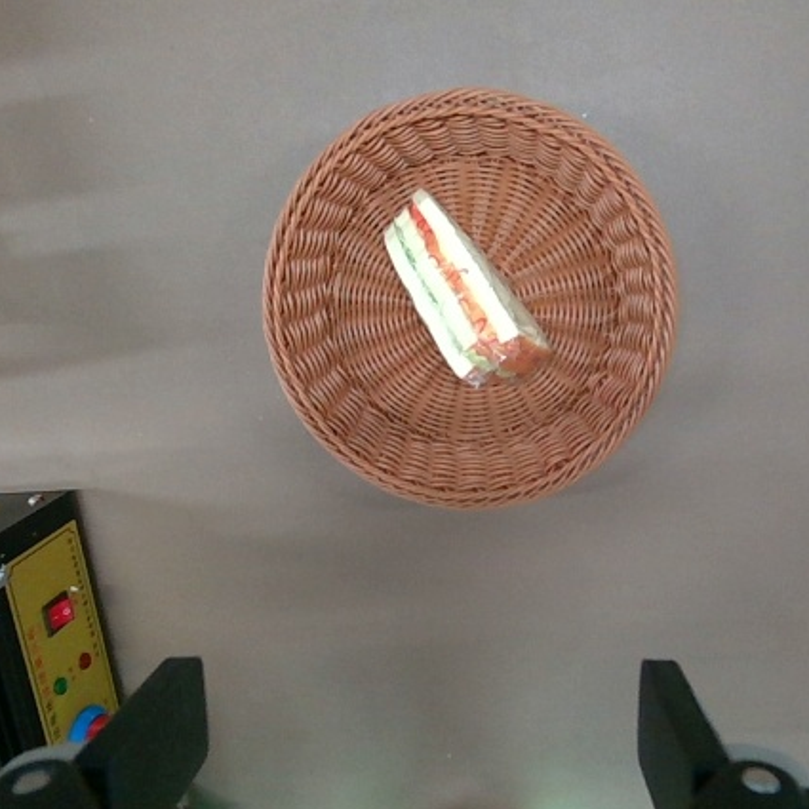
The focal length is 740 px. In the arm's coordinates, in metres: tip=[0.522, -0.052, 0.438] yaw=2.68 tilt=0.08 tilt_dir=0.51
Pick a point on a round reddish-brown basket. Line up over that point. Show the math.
Round reddish-brown basket: pixel (328, 349)
Spot straight below the gripper: (490, 371)
Error right in the image ~ -0.124 m
Error up in the image ~ 0.021 m
Image right, in the arm's axes = (cos(yaw), sin(yaw)) = (cos(2.68), sin(2.68)) = (-0.895, 0.445)
Image up, in the arm's axes = (-sin(yaw), cos(yaw)) = (-0.445, -0.895)
Move = error right * image right + error up * image up = -0.124 * (-0.895, 0.445) + 0.021 * (-0.445, -0.895) = (0.102, -0.074) m
Target = tip + move = (0.522, -0.052) + (0.102, -0.074) = (0.624, -0.126) m
Length of the move = sqrt(0.102**2 + (-0.074)**2) = 0.126 m
Lined up before moving (within 0.02 m)? 0.126 >= 0.02, so no
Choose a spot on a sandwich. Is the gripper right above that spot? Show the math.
Sandwich: pixel (465, 292)
Spot straight below the gripper: (490, 371)
Error right in the image ~ -0.011 m
Error up in the image ~ 0.067 m
Image right, in the arm's axes = (cos(yaw), sin(yaw)) = (cos(2.68), sin(2.68)) = (-0.895, 0.445)
Image up, in the arm's axes = (-sin(yaw), cos(yaw)) = (-0.445, -0.895)
Move = error right * image right + error up * image up = -0.011 * (-0.895, 0.445) + 0.067 * (-0.445, -0.895) = (-0.020, -0.065) m
Target = tip + move = (0.522, -0.052) + (-0.020, -0.065) = (0.502, -0.117) m
Length of the move = sqrt((-0.020)**2 + (-0.065)**2) = 0.068 m
Lined up (within 0.02 m)? 0.068 >= 0.02, so no
